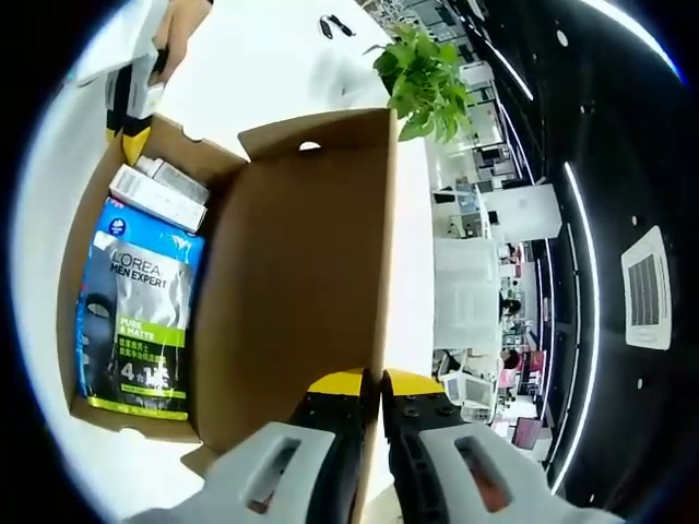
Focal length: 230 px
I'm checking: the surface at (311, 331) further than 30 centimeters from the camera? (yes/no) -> No.
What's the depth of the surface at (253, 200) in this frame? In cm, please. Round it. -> About 20 centimeters.
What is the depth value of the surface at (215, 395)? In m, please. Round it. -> About 0.15 meters.
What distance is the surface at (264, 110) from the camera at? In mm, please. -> About 316 millimeters.
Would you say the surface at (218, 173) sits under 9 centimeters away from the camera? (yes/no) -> No.
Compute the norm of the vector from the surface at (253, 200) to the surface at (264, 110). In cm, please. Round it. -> About 25 centimeters.
